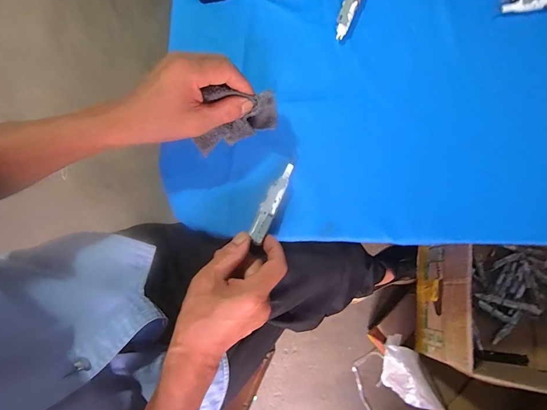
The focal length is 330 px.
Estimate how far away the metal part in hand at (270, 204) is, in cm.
38.5
